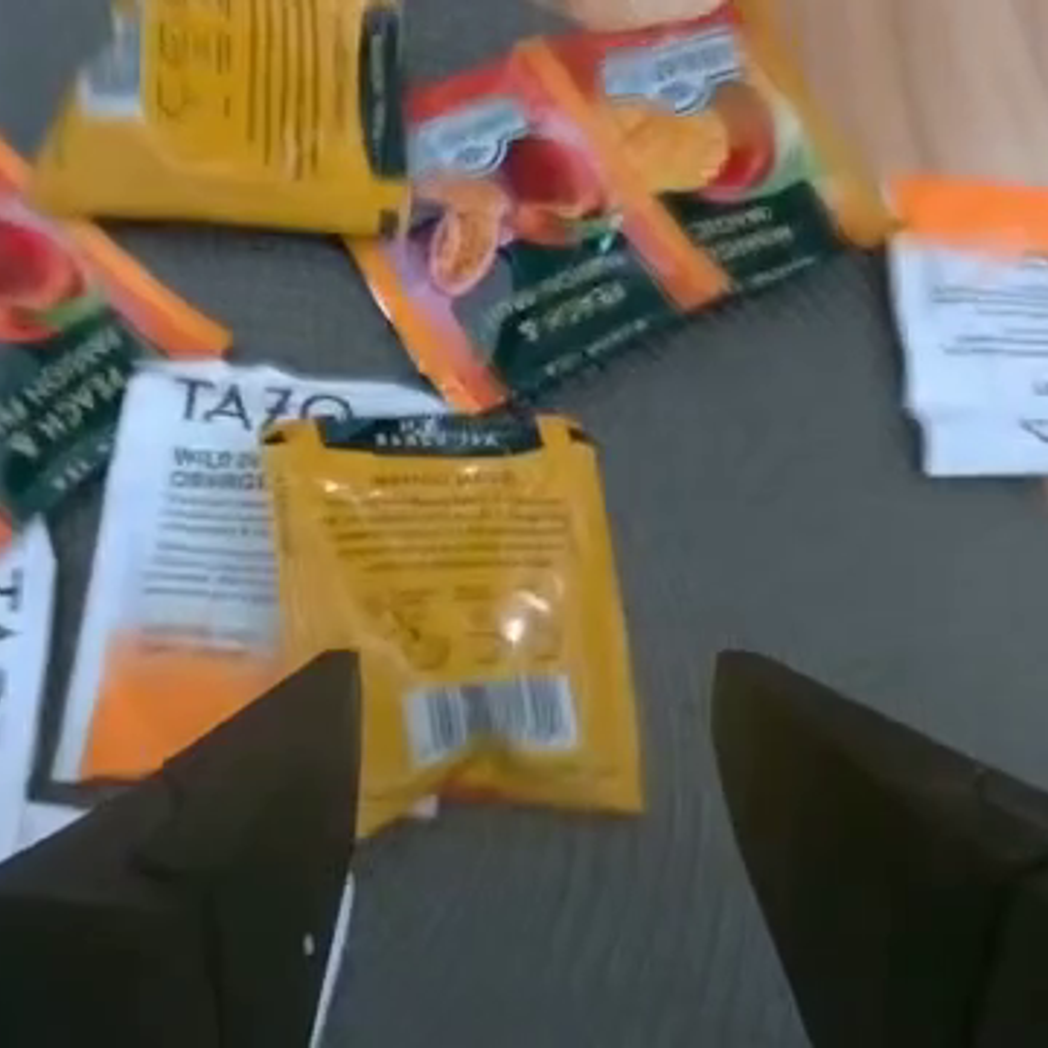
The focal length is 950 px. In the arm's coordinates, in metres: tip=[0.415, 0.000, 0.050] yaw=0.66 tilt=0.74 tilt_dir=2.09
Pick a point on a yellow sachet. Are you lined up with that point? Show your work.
Yellow sachet: at (458, 609)
Spot straight below the gripper: (487, 749)
Offset right in the image ~ -0.004 m
Offset up in the image ~ 0.024 m
Image right, in the arm's axes = (cos(yaw), sin(yaw)) = (cos(0.66), sin(0.66)) = (0.790, 0.613)
Image up, in the arm's axes = (-sin(yaw), cos(yaw)) = (-0.613, 0.790)
Move = offset right * image right + offset up * image up = -0.004 * (0.790, 0.613) + 0.024 * (-0.613, 0.790) = (-0.018, 0.017) m
New position = tip + move = (0.415, 0.000) + (-0.018, 0.017) = (0.397, 0.017) m
Length of the move = sqrt((-0.018)**2 + 0.017**2) = 0.025 m
Lined up (within 0.02 m)? 0.025 >= 0.02, so no
